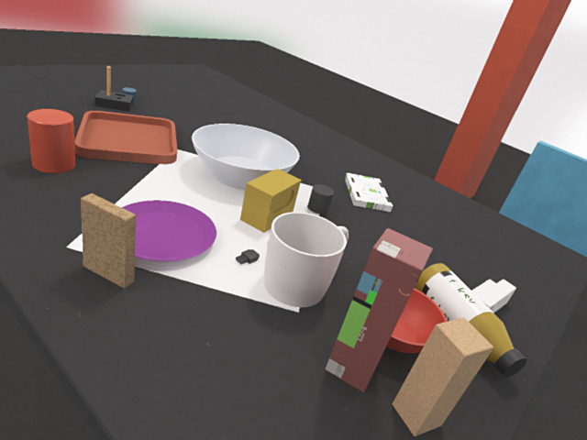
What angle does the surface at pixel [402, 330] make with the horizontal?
0 degrees.
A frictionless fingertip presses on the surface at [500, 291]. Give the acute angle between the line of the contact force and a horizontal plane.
89 degrees.
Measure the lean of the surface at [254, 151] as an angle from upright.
37 degrees.
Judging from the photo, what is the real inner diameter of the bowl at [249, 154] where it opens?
176 millimeters.
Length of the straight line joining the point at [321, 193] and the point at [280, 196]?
90 millimeters.
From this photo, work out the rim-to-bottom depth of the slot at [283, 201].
5 millimeters.
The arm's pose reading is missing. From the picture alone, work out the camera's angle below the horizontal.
31 degrees.
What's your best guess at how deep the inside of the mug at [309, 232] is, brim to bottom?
71 millimeters.
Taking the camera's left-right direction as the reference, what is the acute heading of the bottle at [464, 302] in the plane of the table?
67 degrees.
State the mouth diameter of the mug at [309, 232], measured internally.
83 millimeters.
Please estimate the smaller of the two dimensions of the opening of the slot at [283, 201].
28 millimeters.
